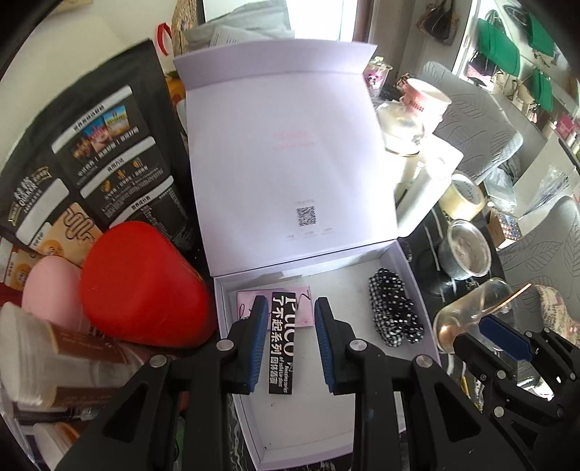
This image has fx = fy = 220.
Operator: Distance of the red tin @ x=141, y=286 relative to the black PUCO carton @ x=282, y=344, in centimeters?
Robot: 15.3 cm
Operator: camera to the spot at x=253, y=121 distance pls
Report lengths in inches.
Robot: 8.4 in
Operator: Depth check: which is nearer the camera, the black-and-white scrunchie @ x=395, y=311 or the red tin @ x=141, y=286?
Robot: the red tin
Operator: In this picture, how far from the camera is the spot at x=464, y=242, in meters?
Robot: 0.302 m
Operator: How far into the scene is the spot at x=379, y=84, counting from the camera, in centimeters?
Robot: 47.6 cm
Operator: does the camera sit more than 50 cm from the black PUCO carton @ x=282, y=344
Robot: no
